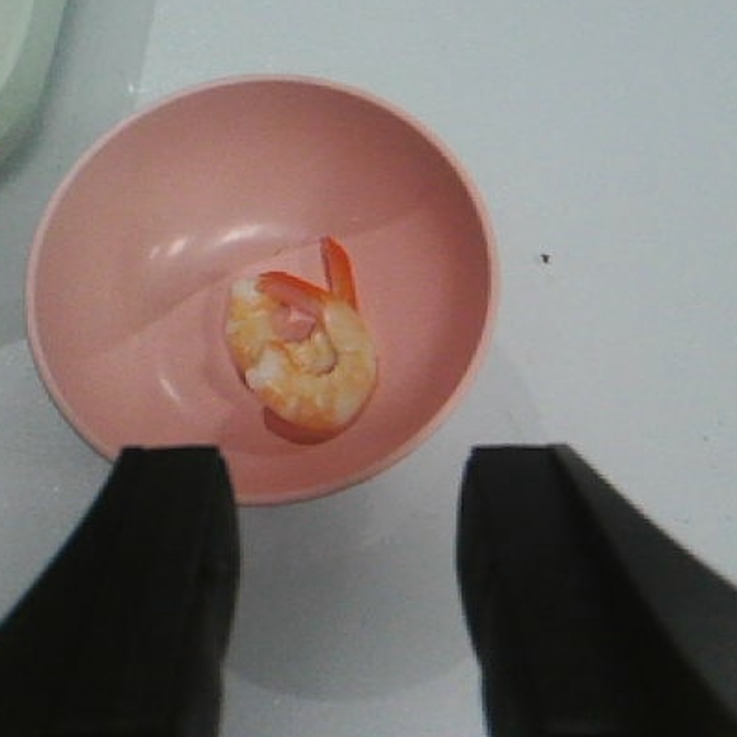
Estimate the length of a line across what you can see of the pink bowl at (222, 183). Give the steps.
Actual span ≈ 13.3 cm
Edge pixels: (48, 211), (478, 356)
Span in pixels = √((478 - 48)² + (356 - 211)²) = 454 px
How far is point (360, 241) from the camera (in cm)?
31.8
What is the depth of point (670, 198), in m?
0.338
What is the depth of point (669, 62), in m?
0.365
